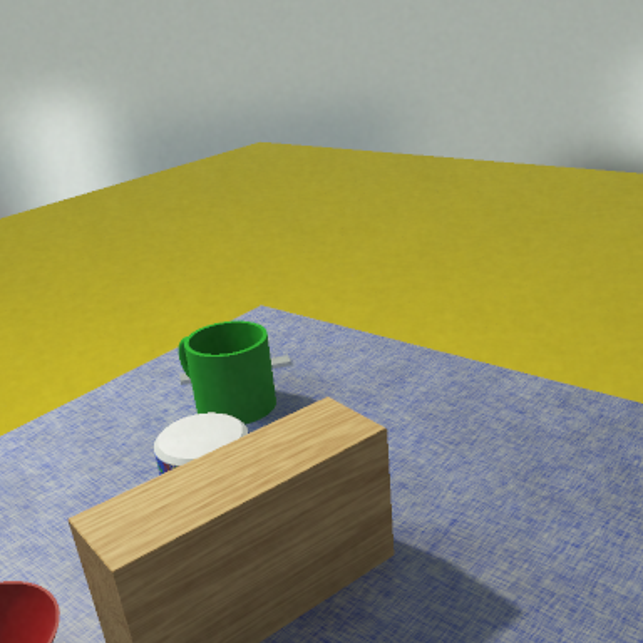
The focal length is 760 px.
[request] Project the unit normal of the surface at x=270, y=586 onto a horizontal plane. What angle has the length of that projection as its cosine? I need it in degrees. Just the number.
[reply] 0
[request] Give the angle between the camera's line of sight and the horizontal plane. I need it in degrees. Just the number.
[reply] 24
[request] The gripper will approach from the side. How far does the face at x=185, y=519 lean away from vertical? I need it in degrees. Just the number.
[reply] 90
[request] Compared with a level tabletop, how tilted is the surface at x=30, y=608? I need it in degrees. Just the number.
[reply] 55
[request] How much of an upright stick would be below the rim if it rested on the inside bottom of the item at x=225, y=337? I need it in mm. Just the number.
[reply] 77
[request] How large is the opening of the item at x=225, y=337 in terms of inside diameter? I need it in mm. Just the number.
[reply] 80
